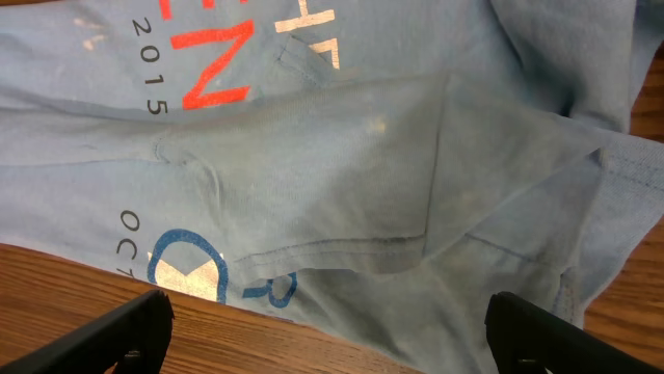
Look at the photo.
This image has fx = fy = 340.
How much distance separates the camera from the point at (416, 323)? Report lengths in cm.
About 17.5 cm
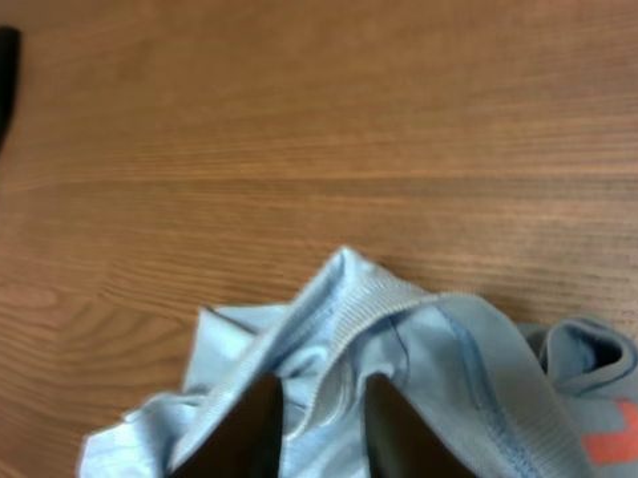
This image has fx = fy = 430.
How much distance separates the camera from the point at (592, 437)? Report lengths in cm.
About 11.9 cm
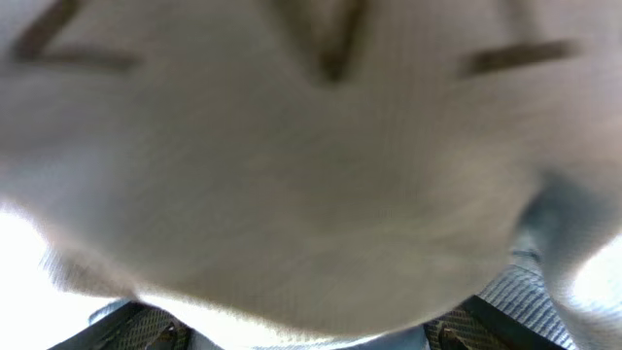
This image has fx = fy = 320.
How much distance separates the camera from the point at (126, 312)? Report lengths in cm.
About 6.5 cm
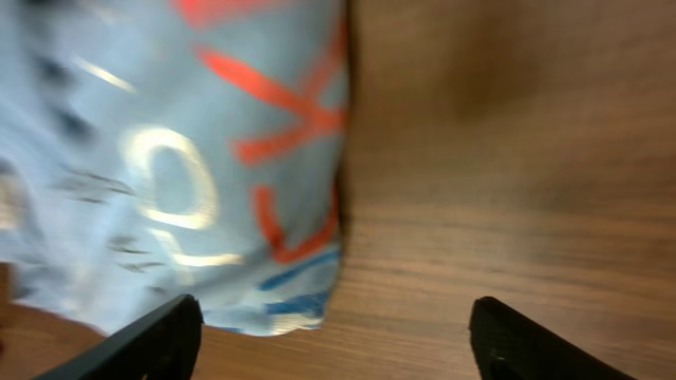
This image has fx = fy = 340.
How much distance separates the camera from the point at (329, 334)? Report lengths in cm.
About 21.4 cm
